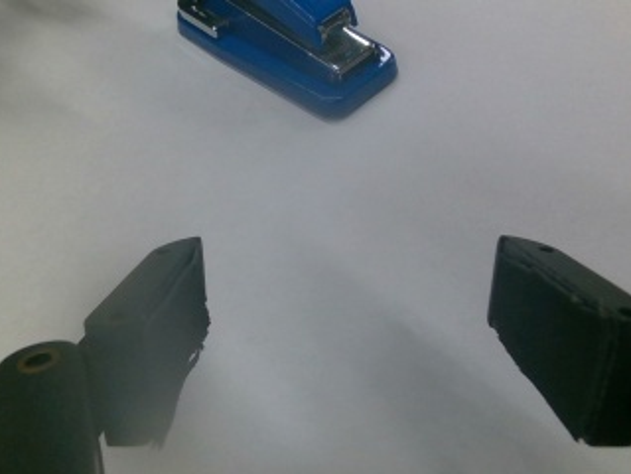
Prompt: Depth estimate for the stapler at pixel 292,48, please. (in cm)
Response: Roughly 20.1 centimetres.

Prompt: Compute the norm of the vector from the stapler at pixel 292,48 to the spot at 578,184. (in cm)
Response: It's about 13.7 centimetres.

Prompt: ok so the spot at 626,395 and the spot at 66,287, which one is further away from the camera in this shot
Response: That's the spot at 66,287.

Prompt: So is the spot at 34,267 further from the camera than 30 centimetres, would you say?
Response: no

Prompt: Work out how far the spot at 578,184 is from the camera's viewpoint. (in cm)
Response: The camera is 16.8 centimetres from the spot at 578,184.

Prompt: From the camera, how far is the spot at 486,115? (in cm)
Response: The depth is 19.1 centimetres.

